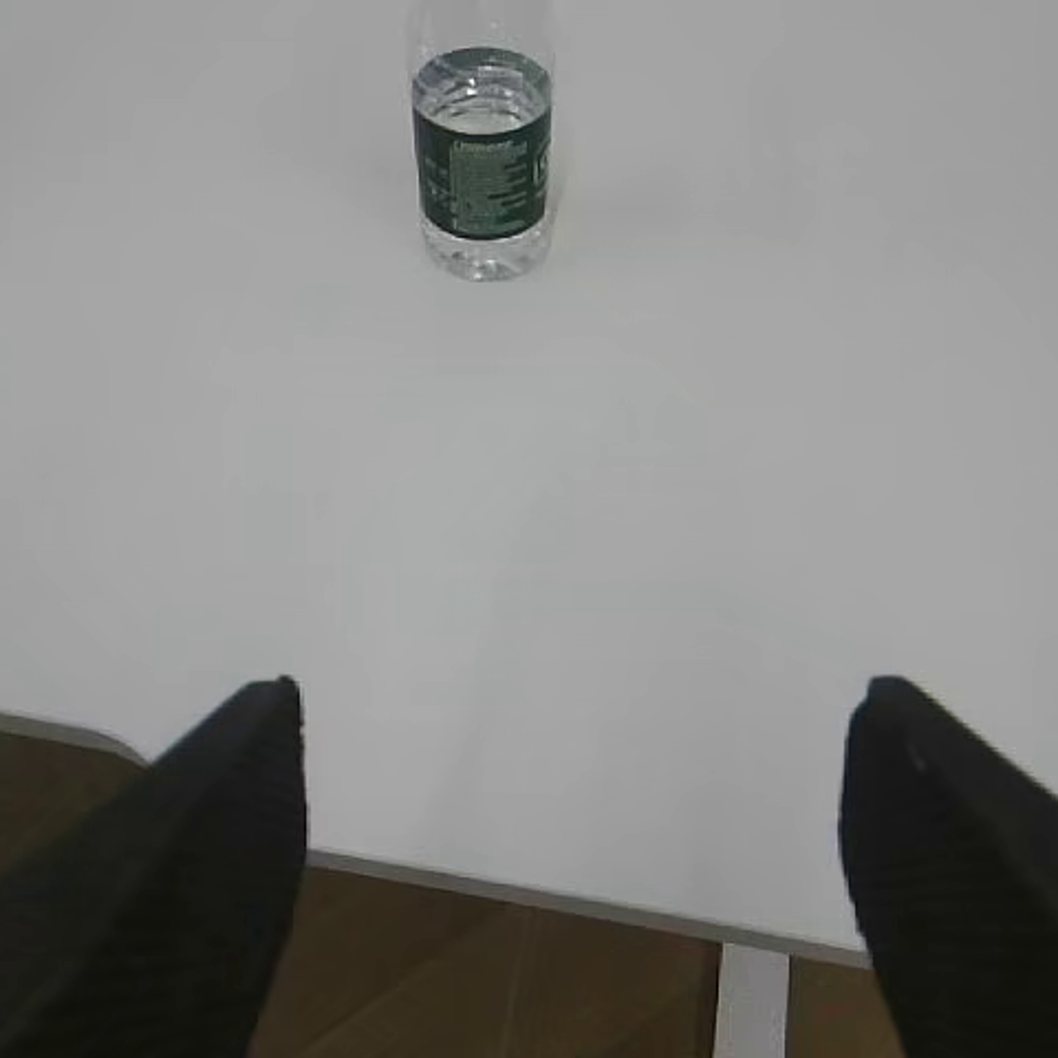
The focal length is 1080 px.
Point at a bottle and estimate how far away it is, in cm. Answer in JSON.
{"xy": [479, 54], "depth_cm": 41.3}
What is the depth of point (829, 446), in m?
0.446
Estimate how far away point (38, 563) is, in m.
0.390
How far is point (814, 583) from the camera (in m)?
0.405
